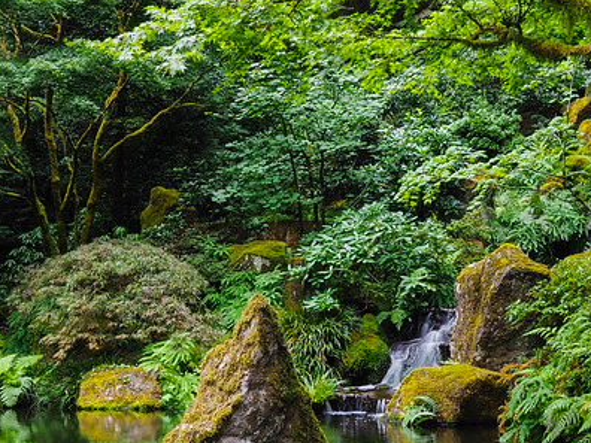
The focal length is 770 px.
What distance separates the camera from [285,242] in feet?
52.4

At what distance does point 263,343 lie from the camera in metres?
6.12

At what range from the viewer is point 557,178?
32.2 ft

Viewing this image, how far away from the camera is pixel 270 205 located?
16.1 metres

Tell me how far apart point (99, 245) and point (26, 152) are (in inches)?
132

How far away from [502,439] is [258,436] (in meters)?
3.17

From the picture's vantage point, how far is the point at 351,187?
16902mm

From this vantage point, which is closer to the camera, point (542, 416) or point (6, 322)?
point (542, 416)

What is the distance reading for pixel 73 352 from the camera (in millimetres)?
13157

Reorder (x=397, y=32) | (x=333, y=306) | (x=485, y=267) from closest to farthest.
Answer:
(x=397, y=32), (x=485, y=267), (x=333, y=306)

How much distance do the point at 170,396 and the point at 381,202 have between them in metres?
5.32

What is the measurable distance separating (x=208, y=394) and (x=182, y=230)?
33.3 ft

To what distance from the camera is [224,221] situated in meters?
16.9

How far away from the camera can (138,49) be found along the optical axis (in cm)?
608

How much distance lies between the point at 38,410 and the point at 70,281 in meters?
2.02

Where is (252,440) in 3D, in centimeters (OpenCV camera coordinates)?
(-31, 165, 595)

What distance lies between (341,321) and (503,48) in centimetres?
694

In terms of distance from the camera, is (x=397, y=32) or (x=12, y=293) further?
(x=12, y=293)

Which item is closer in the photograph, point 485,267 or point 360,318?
point 485,267

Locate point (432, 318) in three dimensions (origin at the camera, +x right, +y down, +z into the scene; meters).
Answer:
(2.28, 1.61, 12.66)

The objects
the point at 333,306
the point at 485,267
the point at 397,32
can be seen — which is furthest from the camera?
the point at 333,306

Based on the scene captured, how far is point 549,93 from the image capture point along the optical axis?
1591 cm

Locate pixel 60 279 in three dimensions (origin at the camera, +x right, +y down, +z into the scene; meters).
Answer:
(-3.83, 0.94, 13.20)
